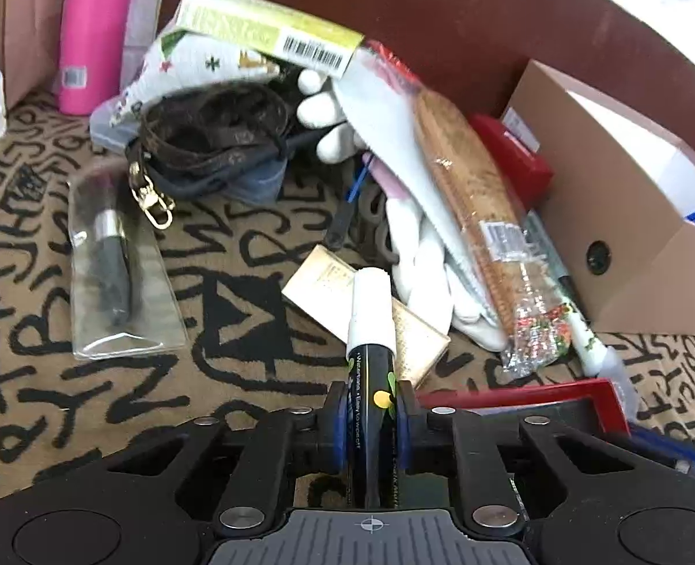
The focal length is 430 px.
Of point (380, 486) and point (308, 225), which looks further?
point (308, 225)

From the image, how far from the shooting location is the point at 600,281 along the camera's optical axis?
0.284 metres

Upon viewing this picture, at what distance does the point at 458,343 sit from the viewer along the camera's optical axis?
240mm

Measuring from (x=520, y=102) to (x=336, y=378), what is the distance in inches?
14.08

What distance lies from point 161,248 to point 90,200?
5.5 cm

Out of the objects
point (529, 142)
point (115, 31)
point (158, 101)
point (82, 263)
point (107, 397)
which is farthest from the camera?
point (529, 142)

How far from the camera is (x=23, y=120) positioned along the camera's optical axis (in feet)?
0.927

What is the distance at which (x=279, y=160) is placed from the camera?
0.256 meters

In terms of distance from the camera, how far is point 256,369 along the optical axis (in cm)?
19.7

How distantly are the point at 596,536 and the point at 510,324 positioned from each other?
18.3 centimetres

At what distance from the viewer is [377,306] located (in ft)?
0.551

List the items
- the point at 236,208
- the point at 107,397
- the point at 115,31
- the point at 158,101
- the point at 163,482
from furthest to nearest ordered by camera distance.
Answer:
the point at 115,31, the point at 236,208, the point at 158,101, the point at 107,397, the point at 163,482

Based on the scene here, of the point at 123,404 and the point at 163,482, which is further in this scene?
the point at 123,404

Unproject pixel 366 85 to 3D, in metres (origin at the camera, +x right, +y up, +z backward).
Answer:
(0.012, 0.141, -0.286)

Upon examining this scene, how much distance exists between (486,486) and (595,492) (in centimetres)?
2.0

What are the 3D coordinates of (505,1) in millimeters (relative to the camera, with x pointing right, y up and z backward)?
(157, 289, -350)

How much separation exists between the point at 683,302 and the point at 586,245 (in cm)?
10.6

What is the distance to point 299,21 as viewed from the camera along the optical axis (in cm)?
25.3

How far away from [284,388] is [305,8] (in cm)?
34.5

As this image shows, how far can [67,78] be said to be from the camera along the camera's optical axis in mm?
299

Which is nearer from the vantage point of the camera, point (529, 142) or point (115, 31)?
point (115, 31)

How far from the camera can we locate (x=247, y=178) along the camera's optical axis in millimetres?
258

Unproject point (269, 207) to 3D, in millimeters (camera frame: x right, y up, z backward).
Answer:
(-52, 50, -283)
